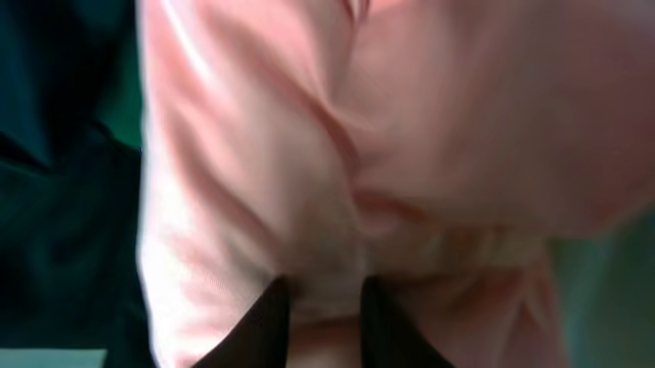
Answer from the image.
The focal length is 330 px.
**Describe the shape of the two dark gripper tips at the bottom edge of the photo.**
They are narrow prongs that taper towards the top.

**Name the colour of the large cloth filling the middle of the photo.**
Light pink.

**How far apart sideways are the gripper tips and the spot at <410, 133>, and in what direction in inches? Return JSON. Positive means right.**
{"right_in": 0.9}

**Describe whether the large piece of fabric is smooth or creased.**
The fabric is creased, with soft folds running through it.

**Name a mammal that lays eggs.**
The platypus is a mammal that lays eggs.

